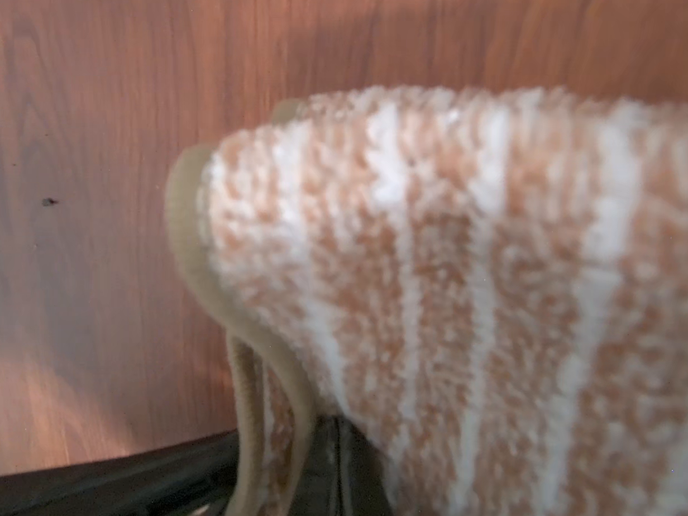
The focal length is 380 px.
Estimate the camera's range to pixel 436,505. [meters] 0.084 meters.
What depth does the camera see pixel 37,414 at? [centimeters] 20.3 centimeters.
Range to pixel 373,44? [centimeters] 7.7 centimeters.
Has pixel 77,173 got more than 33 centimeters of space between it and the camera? No.
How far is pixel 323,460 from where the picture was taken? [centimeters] 8.0 centimeters.
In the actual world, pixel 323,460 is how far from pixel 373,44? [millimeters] 82 millimeters.
